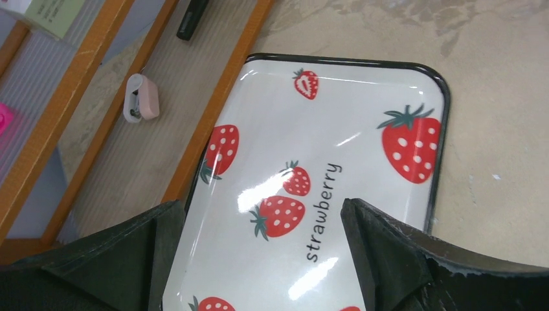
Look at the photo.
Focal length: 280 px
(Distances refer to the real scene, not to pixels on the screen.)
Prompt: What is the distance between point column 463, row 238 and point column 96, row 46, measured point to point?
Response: 378 millimetres

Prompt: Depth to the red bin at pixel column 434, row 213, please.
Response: not in view

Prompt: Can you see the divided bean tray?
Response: no

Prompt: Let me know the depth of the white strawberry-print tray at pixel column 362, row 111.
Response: 316 millimetres

